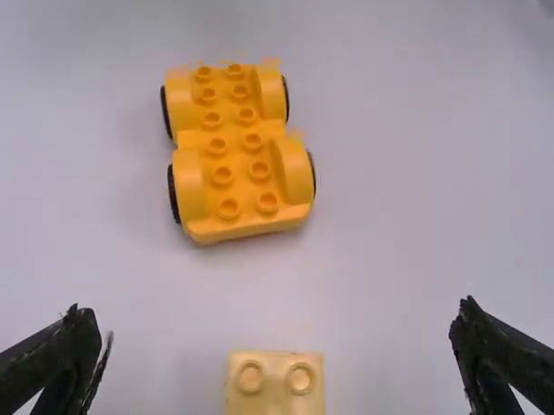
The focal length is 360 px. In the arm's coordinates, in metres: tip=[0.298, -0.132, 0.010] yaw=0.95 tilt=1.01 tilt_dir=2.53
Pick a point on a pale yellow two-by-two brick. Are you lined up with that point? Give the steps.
Pale yellow two-by-two brick: pixel (274, 385)
Where the gripper would land if lowered vertically: (271, 347)
Offset right in the picture ≈ 0.002 m
Offset up in the picture ≈ -0.011 m
Picture right, in the arm's axes = (cos(yaw), sin(yaw)) = (cos(0.95), sin(0.95)) = (0.582, 0.813)
Picture up, in the arm's axes = (-sin(yaw), cos(yaw)) = (-0.813, 0.582)
Move = offset right × picture right + offset up × picture up = 0.002 × (0.582, 0.813) + (-0.011) × (-0.813, 0.582) = (0.010, -0.005) m
New position = tip + move = (0.298, -0.132) + (0.010, -0.005) = (0.308, -0.137) m
Length of the move = √(0.010² + (-0.005)²) = 0.011 m
Lined up (within 0.02 m)? 0.011 < 0.02, so yes
